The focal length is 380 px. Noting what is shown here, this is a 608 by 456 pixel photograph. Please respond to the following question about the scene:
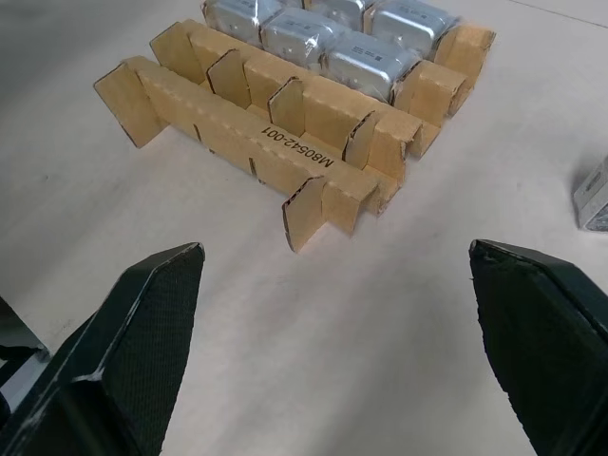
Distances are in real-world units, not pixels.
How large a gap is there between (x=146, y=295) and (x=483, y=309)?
77mm

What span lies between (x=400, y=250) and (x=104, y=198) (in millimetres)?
189

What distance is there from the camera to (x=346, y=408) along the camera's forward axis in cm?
17.3

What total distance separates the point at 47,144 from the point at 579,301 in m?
0.316

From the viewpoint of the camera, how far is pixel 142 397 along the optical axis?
64 mm

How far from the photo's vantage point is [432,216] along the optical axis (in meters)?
0.215

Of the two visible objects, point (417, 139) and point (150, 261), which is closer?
point (150, 261)

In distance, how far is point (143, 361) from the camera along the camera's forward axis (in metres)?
0.066

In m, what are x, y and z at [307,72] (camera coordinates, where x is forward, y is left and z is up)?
(0.220, -0.005, 0.091)

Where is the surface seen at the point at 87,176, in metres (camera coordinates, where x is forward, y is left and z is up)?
(0.253, 0.143, 0.034)

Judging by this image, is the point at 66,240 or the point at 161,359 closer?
the point at 161,359

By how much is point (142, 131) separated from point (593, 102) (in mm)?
303

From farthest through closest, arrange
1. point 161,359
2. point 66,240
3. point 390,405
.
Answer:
point 66,240 → point 390,405 → point 161,359

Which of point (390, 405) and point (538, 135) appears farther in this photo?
point (538, 135)

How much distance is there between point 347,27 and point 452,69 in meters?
0.072

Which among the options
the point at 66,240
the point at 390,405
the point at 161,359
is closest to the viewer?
the point at 161,359

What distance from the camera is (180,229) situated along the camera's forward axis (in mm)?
227

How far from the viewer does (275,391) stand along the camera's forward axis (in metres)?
0.180

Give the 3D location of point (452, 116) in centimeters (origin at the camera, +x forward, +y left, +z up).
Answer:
(24.6, -10.2, 7.3)

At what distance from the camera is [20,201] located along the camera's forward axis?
0.810ft

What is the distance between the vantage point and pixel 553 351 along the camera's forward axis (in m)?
0.066

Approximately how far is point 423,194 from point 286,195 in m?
0.081

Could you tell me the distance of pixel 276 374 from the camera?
0.183 metres
